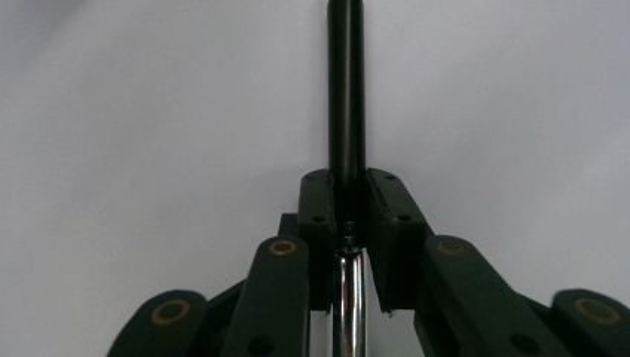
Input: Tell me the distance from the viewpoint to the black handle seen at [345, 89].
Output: 0.088 m.
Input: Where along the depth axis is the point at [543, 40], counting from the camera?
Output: 0.108 m.
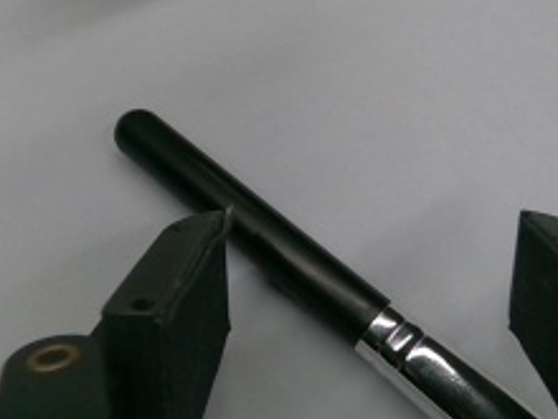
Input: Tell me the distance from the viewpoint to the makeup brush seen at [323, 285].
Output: 0.107 m.
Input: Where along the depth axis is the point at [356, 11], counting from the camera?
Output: 0.157 m.
